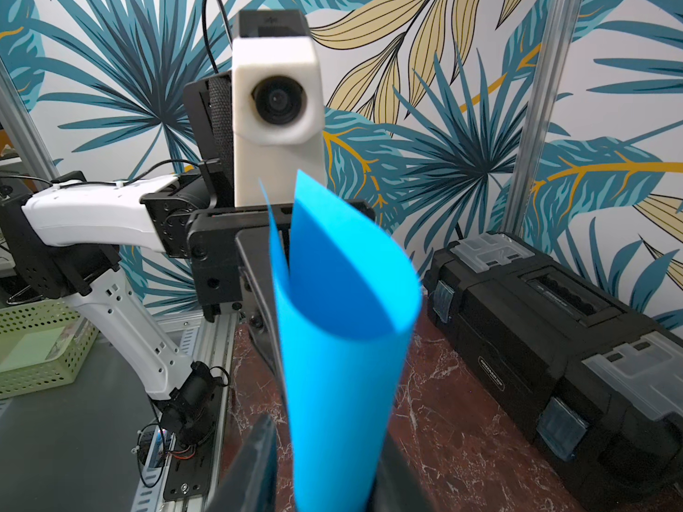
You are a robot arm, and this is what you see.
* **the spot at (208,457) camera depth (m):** 0.524
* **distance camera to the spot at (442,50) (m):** 0.600
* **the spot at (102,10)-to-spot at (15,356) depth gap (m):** 0.233
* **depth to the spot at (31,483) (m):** 0.496
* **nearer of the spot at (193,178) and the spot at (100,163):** spot at (193,178)
